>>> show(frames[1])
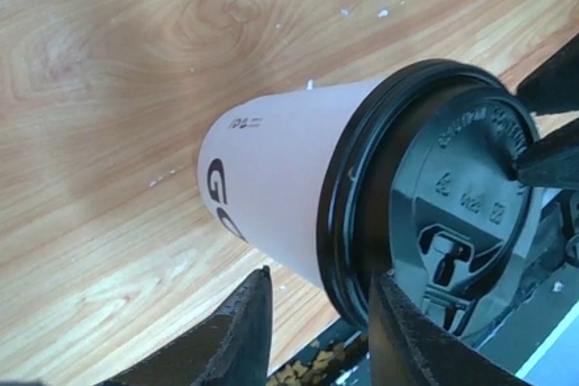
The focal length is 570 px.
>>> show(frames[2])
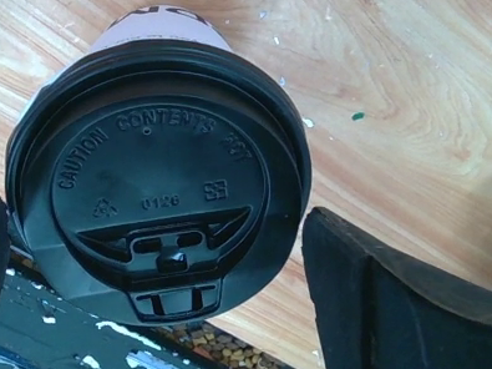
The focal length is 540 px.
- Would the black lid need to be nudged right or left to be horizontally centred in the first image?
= left
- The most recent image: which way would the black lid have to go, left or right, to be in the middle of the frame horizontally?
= right
